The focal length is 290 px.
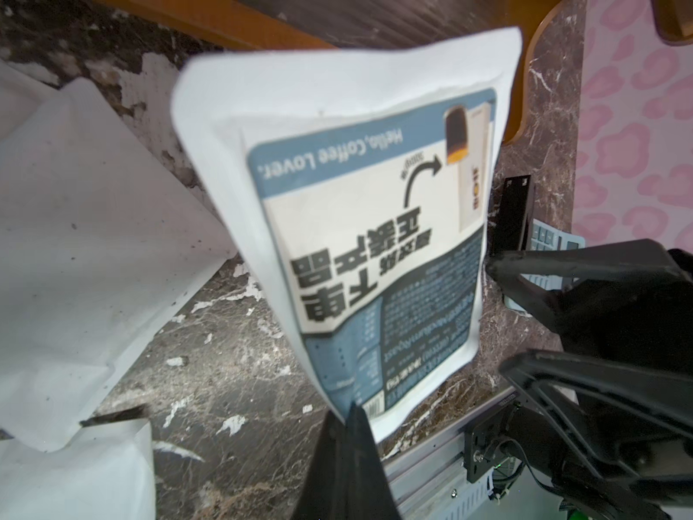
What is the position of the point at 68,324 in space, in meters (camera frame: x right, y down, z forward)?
(-0.132, 0.029, 0.138)

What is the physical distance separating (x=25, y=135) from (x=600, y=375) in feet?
0.84

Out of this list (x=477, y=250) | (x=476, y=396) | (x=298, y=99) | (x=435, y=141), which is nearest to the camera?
(x=298, y=99)

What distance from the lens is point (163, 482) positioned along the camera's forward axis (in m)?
0.17

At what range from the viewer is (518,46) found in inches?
3.46

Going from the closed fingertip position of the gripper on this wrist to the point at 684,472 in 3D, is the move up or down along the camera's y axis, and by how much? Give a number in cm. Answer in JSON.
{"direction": "down", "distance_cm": 2.1}

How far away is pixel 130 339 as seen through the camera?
0.504 feet

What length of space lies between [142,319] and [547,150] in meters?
0.54

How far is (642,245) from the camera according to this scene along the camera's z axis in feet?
0.47

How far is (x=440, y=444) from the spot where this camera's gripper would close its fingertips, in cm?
29.7

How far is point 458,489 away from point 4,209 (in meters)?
0.47

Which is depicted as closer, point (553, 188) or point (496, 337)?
point (496, 337)

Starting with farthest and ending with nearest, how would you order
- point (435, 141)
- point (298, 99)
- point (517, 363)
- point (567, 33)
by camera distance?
1. point (567, 33)
2. point (517, 363)
3. point (435, 141)
4. point (298, 99)

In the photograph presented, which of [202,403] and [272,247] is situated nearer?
[272,247]

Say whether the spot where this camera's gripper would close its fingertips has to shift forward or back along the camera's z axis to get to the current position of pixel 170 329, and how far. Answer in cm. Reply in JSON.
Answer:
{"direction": "forward", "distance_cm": 6.9}

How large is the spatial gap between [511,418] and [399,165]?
43.9cm

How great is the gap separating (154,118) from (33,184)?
0.193ft

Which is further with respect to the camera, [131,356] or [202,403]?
[202,403]

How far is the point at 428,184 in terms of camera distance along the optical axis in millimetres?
82

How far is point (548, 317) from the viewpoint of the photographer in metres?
0.16

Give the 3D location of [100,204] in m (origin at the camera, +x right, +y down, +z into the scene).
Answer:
(-0.120, -0.025, 0.142)

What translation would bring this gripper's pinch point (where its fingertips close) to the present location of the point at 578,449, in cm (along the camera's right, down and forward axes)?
(10.6, 3.0, 3.7)

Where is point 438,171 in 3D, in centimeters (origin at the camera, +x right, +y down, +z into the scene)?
(2.6, -2.4, 8.3)

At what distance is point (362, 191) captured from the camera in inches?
2.71

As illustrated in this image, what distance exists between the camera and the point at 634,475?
114 mm

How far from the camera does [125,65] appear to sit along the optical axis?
5.67 inches
